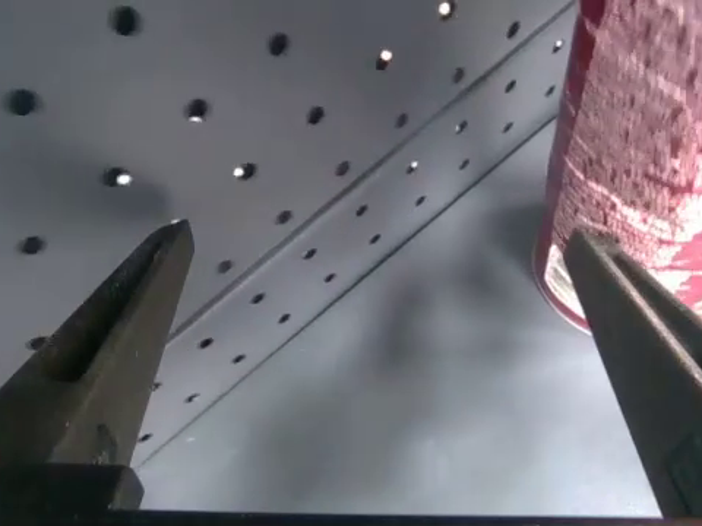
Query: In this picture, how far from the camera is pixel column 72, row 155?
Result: Pixel column 72, row 155 sits about 106 mm away.
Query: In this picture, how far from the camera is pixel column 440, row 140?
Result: Pixel column 440, row 140 sits about 187 mm away.
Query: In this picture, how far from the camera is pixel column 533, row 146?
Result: Pixel column 533, row 146 sits about 221 mm away.
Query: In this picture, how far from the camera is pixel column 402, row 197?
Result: Pixel column 402, row 197 sits about 196 mm away.
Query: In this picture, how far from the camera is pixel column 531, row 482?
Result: Pixel column 531, row 482 sits about 167 mm away.
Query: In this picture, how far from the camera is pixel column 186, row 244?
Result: Pixel column 186, row 244 sits about 121 mm away.
